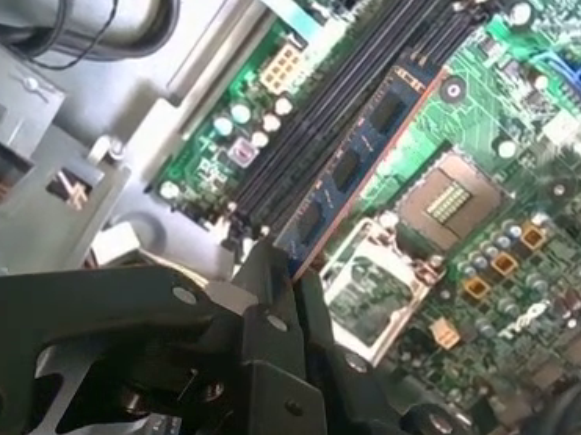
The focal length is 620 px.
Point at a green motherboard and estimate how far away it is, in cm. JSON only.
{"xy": [514, 237], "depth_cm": 30.6}
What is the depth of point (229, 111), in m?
0.281
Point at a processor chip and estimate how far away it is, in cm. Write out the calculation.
Location: (454, 197)
Endpoints: (422, 233), (477, 169)
Span in the image = sqrt((477 - 422)^2 + (233 - 169)^2) = 84 px
True span ≈ 4.0 cm
Depth = focal length * true span / span in the image = 620 * 4.0 / 84 = 29.5 cm
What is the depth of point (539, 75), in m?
0.268
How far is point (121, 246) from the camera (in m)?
0.290
